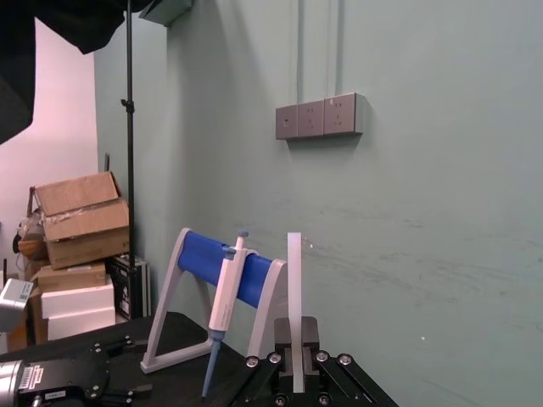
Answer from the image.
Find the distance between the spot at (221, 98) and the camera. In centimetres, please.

116 centimetres.

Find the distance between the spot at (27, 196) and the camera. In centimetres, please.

217 centimetres.

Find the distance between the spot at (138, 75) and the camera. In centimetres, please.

170 centimetres.

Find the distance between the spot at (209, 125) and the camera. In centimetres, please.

123 centimetres.

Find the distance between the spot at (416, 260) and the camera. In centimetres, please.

68 centimetres.

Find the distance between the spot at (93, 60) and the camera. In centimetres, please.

230 centimetres.

